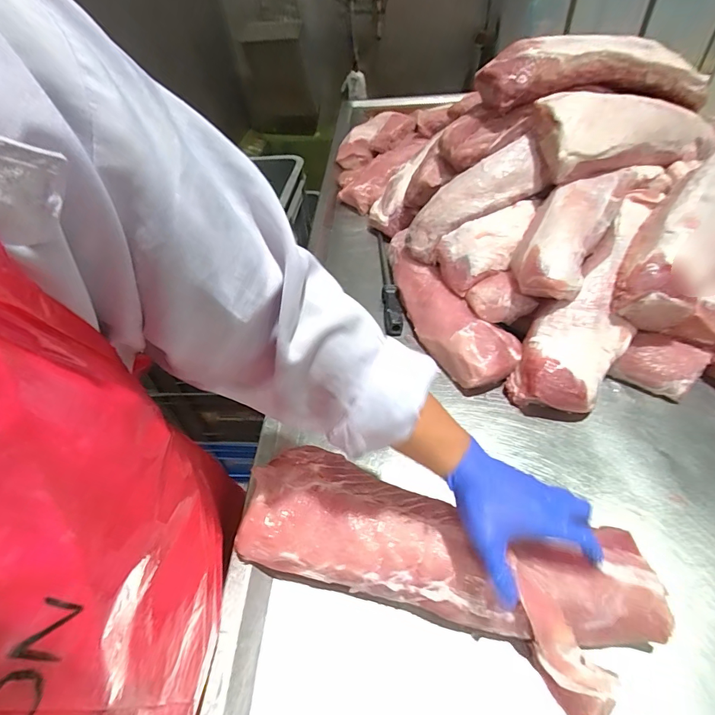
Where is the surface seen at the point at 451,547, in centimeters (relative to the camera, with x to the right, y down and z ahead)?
(9.9, 20.0, 42.7)

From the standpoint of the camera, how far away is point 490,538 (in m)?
0.377

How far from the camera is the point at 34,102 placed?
6.21 inches

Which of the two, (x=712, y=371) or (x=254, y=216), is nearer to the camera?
(x=254, y=216)

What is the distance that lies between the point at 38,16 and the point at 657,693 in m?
0.679

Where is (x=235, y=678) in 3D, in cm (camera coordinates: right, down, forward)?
(-11.9, 31.4, 39.8)

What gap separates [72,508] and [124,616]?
83mm

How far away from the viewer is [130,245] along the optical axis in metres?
0.209

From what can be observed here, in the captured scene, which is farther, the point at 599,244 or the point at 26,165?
the point at 599,244

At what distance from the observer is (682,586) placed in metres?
0.447

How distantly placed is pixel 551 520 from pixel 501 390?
0.945 feet

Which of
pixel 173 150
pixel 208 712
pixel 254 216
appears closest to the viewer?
pixel 173 150

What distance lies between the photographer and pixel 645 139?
0.709 meters

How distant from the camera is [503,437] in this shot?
597 mm

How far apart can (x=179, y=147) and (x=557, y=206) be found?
2.085 ft

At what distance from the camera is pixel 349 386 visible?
0.360 meters

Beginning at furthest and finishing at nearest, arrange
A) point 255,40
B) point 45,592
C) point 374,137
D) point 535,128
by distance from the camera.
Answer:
1. point 255,40
2. point 374,137
3. point 535,128
4. point 45,592

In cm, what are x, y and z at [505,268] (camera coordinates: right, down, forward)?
(26.3, -15.8, 72.4)

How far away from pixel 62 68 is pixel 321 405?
278 millimetres

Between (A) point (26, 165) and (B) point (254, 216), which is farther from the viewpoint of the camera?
(B) point (254, 216)

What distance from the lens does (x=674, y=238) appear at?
61.5 centimetres

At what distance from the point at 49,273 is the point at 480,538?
38.2cm

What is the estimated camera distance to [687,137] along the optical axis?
0.767 metres
